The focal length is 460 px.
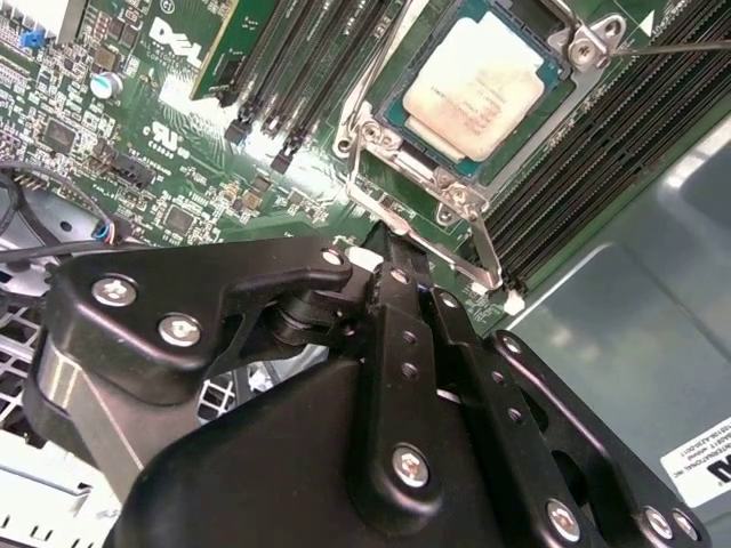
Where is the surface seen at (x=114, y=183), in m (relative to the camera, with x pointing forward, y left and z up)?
(0.203, 0.112, 0.040)

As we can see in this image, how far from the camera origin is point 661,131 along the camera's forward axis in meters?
0.184

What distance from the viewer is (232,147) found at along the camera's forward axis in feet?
0.632

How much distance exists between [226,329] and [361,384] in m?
0.033

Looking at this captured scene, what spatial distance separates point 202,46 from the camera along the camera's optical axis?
17.2cm

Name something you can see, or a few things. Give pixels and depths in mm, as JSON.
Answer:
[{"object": "metal cover", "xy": [441, 188], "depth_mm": 195}, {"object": "green board", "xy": [205, 170], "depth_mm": 199}, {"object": "thin lever", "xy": [487, 246], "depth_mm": 197}]

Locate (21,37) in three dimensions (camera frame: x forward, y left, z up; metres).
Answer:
(0.168, 0.128, 0.088)

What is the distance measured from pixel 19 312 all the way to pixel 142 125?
0.120m

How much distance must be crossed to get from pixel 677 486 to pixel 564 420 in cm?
6.3

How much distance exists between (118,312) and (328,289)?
0.055m

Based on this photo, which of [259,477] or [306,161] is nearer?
[259,477]

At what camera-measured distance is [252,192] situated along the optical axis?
202 mm

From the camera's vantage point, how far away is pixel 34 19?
16.2cm

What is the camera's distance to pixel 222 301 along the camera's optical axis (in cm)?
8.0

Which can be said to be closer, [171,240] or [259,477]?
[259,477]

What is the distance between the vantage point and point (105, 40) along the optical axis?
0.171 meters

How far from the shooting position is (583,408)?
107 mm

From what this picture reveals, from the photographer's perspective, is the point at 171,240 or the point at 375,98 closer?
the point at 375,98
